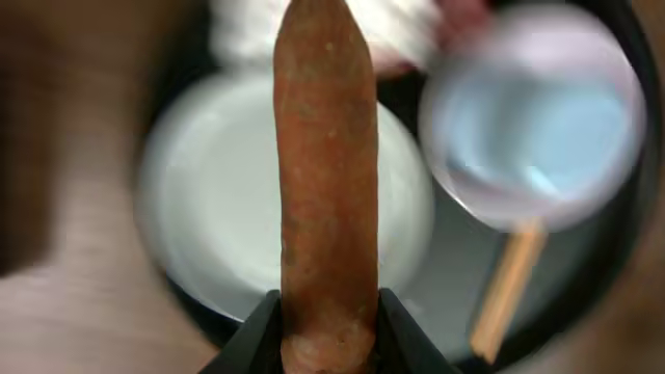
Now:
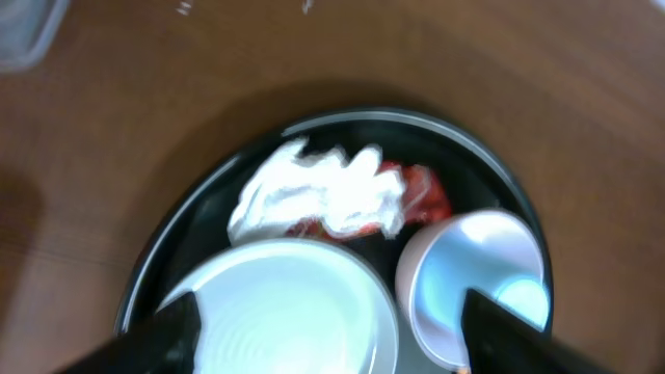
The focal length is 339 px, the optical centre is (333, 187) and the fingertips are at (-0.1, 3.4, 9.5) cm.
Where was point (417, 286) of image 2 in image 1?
[446, 137]
